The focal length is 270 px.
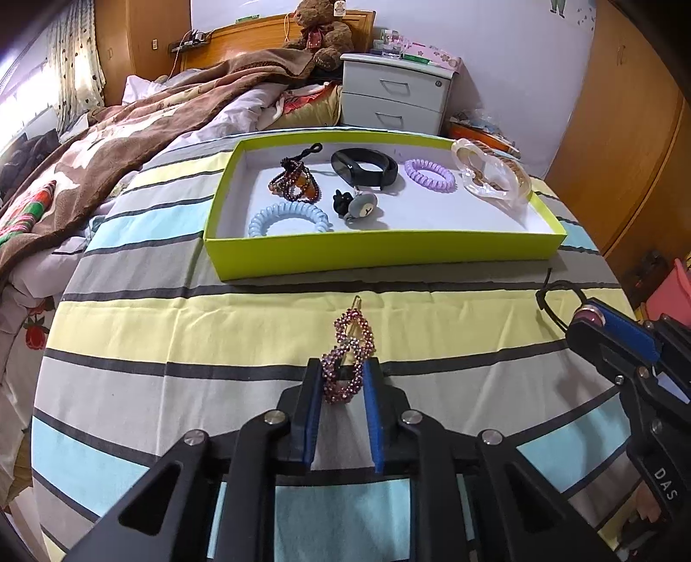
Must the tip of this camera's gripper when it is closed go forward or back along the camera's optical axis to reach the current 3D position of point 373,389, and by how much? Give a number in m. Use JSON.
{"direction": "back", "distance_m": 0.037}

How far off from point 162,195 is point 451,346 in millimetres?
284

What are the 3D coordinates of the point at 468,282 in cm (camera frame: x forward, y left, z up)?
(16.5, -8.6, 1.0)

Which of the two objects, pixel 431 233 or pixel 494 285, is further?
pixel 494 285

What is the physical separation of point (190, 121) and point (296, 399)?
0.771m

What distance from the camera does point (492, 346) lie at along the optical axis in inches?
5.46

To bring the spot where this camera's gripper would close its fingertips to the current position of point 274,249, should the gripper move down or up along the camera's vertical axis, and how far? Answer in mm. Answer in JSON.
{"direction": "up", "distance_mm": 60}

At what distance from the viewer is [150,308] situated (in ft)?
0.453

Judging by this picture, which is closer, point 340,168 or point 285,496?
point 285,496

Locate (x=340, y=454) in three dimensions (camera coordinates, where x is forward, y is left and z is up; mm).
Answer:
(105, 1, -70)

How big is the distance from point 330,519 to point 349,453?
0.034m

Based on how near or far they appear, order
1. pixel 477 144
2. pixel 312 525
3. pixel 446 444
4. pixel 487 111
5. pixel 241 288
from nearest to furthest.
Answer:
pixel 446 444, pixel 312 525, pixel 241 288, pixel 477 144, pixel 487 111

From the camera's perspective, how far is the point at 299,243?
0.135m

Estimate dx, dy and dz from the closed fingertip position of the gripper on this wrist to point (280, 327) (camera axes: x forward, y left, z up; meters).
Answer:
(0.008, 0.032, 0.019)

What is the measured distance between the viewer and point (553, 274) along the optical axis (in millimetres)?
179

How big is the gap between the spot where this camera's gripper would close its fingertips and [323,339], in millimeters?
17

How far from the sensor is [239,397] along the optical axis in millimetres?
116

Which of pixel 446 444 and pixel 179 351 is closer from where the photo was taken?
pixel 446 444

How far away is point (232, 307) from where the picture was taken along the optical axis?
0.469 ft

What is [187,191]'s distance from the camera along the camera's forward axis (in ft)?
0.693

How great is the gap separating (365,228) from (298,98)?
33.65 inches

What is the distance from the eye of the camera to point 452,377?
0.420ft

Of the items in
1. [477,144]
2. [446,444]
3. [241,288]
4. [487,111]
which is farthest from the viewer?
[487,111]

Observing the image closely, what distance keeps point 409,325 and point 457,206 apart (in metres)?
0.136

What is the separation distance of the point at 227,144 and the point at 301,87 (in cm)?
76.2

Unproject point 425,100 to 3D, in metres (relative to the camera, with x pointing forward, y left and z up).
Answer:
(0.699, -0.290, 0.682)

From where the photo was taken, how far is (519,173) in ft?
0.625
